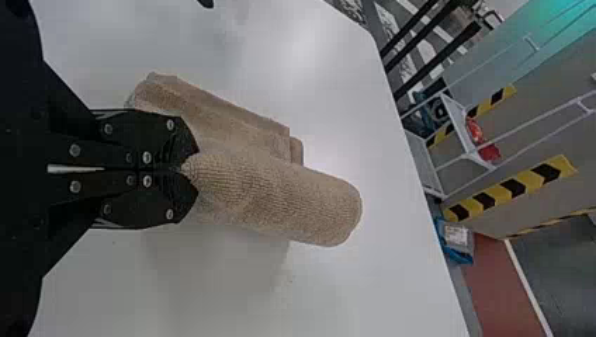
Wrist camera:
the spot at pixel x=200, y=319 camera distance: 0.25 m
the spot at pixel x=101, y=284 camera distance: 0.22 m
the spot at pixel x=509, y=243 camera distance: 2.69 m
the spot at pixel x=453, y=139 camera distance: 2.35 m
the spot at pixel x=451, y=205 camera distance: 2.20 m
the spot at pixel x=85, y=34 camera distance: 0.32 m
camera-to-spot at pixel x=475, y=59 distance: 2.38 m
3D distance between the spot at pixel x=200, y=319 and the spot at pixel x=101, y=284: 0.08 m
